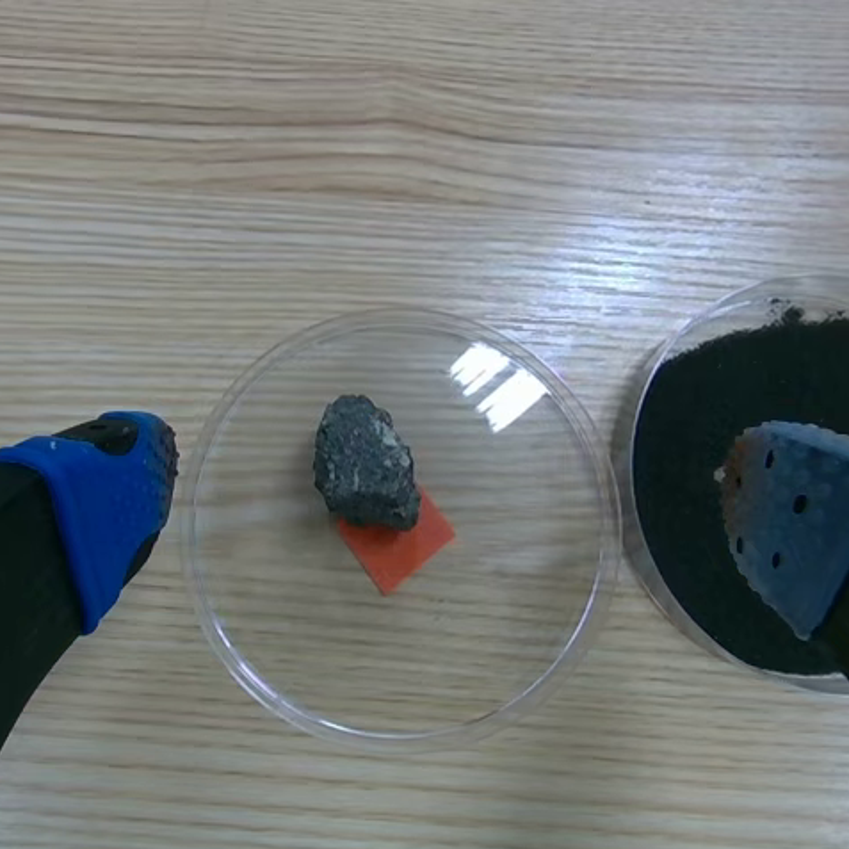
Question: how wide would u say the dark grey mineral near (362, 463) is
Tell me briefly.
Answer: The real-world width of the dark grey mineral near (362, 463) is close to 1.9 centimeters.

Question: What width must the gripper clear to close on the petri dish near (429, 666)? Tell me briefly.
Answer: Measured across, the petri dish near (429, 666) comes to 9.8 centimeters.

